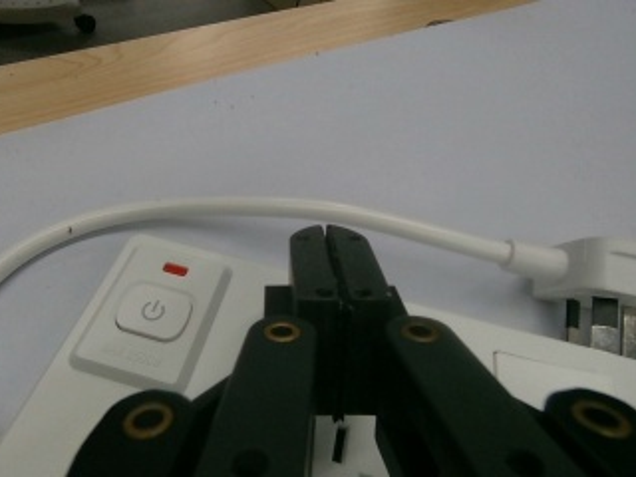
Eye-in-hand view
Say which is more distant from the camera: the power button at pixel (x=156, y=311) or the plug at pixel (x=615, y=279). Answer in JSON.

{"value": "plug"}

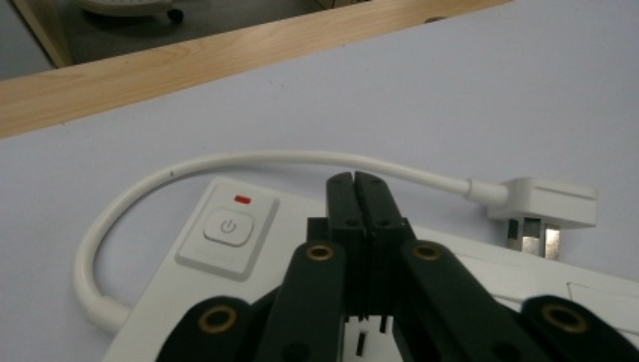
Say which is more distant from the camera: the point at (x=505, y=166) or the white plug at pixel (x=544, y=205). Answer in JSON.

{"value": "point at (x=505, y=166)"}

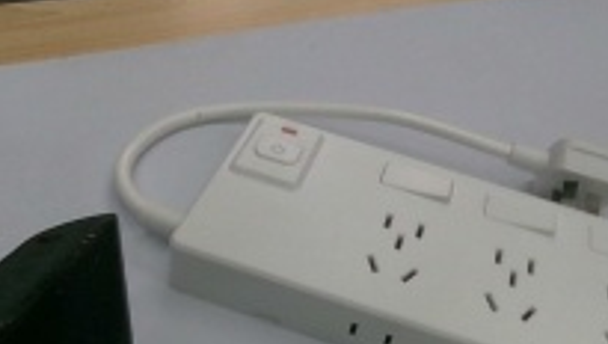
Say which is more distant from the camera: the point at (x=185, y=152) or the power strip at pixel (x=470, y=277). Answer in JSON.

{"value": "point at (x=185, y=152)"}

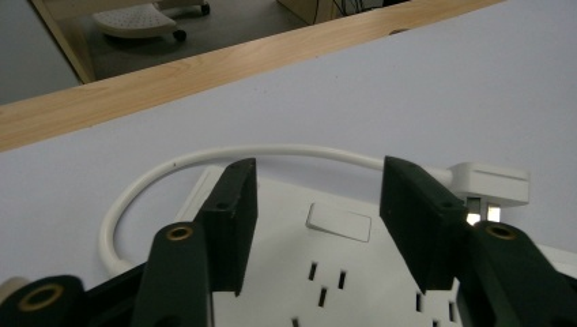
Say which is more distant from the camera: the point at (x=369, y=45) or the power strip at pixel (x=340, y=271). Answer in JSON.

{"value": "point at (x=369, y=45)"}

